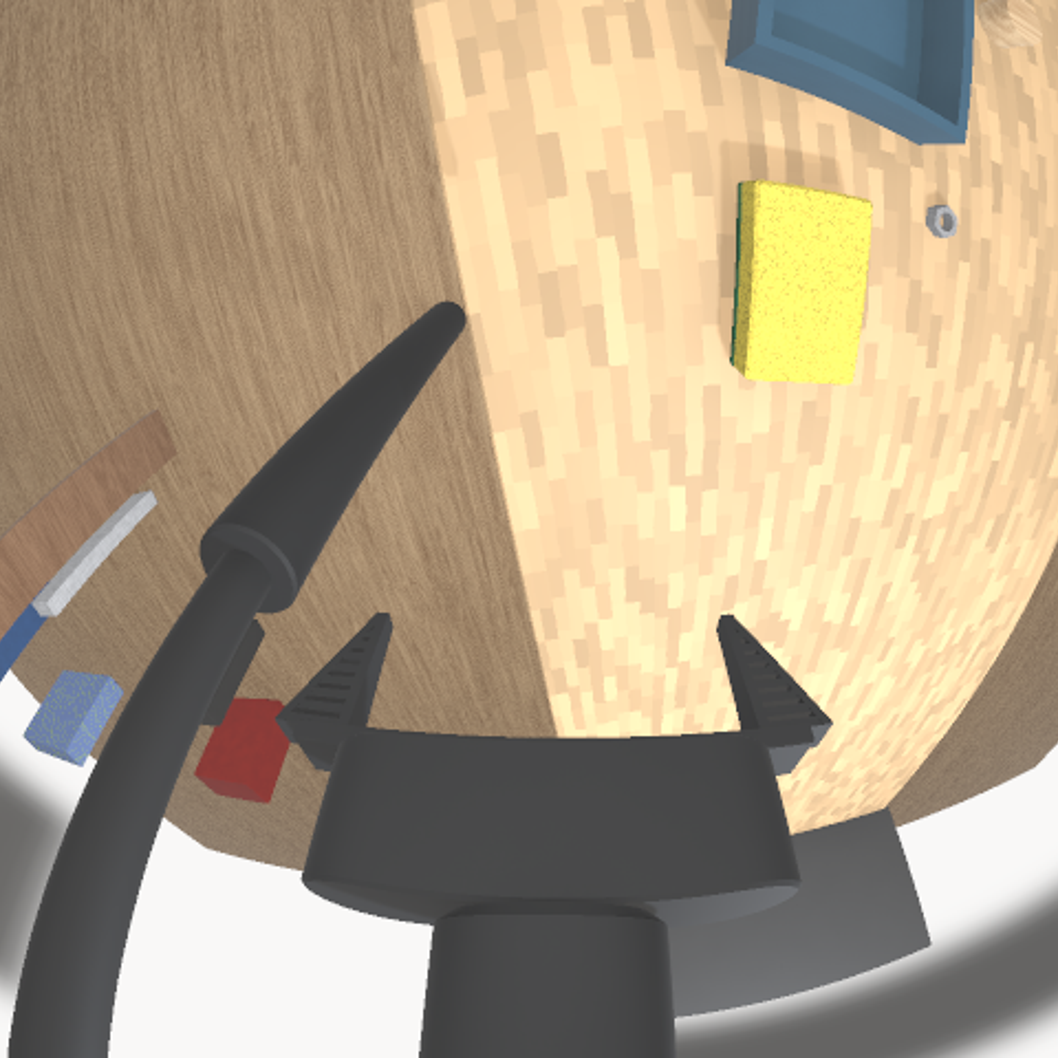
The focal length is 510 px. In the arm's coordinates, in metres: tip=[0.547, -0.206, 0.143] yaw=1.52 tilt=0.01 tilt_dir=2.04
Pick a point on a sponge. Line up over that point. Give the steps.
Sponge: at (799, 283)
Where the gripper would land: (552, 408)
Offset right in the picture ≈ 0.128 m
Offset up in the picture ≈ 0.088 m
Picture right, in the arm's axes = (cos(yaw), sin(yaw)) = (cos(1.52), sin(1.52)) = (0.051, 0.999)
Picture up, in the arm's axes = (-sin(yaw), cos(yaw)) = (-0.999, 0.051)
Move = offset right × picture right + offset up × picture up = 0.128 × (0.051, 0.999) + 0.088 × (-0.999, 0.051) = (-0.081, 0.132) m
Goal = tip + move = (0.547, -0.206) + (-0.081, 0.132) = (0.466, -0.074) m
Length of the move = √((-0.081)² + 0.132²) = 0.155 m
Lined up before moving (within 0.02 m)? 0.155 ≥ 0.02, so no
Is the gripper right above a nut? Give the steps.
Nut: at (935, 223)
Where the gripper would land: (552, 408)
Offset right in the picture ≈ 0.231 m
Offset up in the picture ≈ 0.142 m
Picture right, in the arm's axes = (cos(yaw), sin(yaw)) = (cos(1.52), sin(1.52)) = (0.051, 0.999)
Picture up, in the arm's axes = (-sin(yaw), cos(yaw)) = (-0.999, 0.051)
Move = offset right × picture right + offset up × picture up = 0.231 × (0.051, 0.999) + 0.142 × (-0.999, 0.051) = (-0.130, 0.238) m
Goal = tip + move = (0.547, -0.206) + (-0.130, 0.238) = (0.417, 0.032) m
Length of the move = √((-0.130)² + 0.238²) = 0.271 m
Lined up (within 0.02 m)? 0.271 ≥ 0.02, so no
